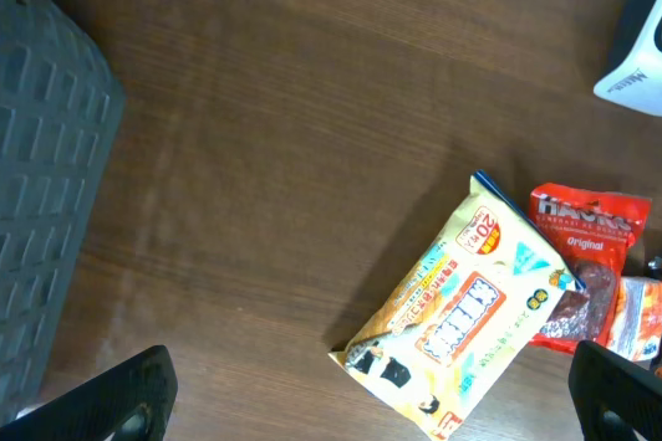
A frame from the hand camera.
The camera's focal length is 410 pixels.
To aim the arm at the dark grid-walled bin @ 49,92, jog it 7.6 in left and 1.5 in up.
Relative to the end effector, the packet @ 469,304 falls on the right.
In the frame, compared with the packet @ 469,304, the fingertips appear lower.
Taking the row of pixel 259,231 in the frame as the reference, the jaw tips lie below it.
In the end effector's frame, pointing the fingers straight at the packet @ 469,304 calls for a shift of 3.2 in right and 5.6 in down.
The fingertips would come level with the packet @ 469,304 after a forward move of 8.2 in.
